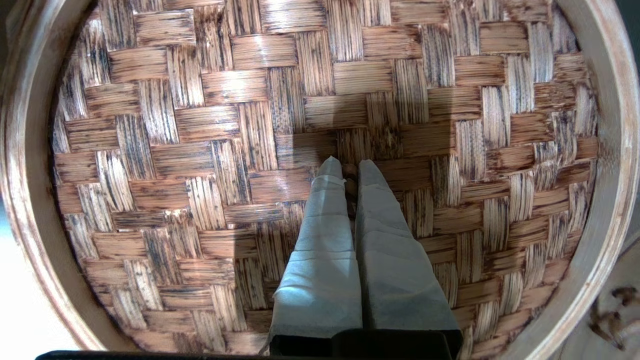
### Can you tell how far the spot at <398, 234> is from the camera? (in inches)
About 3.9 in from the camera.

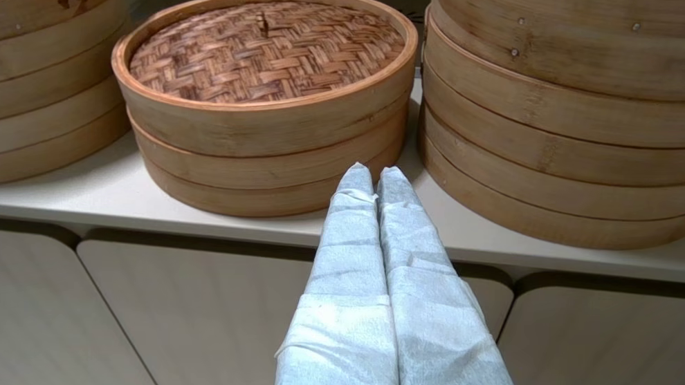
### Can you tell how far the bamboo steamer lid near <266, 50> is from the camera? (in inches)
About 15.2 in from the camera.

